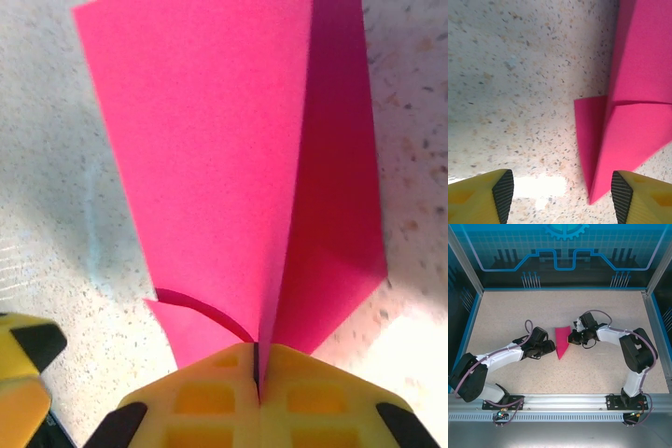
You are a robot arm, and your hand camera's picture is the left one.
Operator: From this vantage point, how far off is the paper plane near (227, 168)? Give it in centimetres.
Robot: approx. 14.3 centimetres
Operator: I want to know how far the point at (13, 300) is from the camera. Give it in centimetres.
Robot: approx. 45.6 centimetres
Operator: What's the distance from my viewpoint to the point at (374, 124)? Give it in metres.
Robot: approx. 0.103 metres
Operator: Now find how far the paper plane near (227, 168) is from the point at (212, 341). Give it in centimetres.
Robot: approx. 8.6 centimetres
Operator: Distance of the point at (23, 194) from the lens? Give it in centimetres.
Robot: approx. 35.0 centimetres
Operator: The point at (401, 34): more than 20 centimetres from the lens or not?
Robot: no
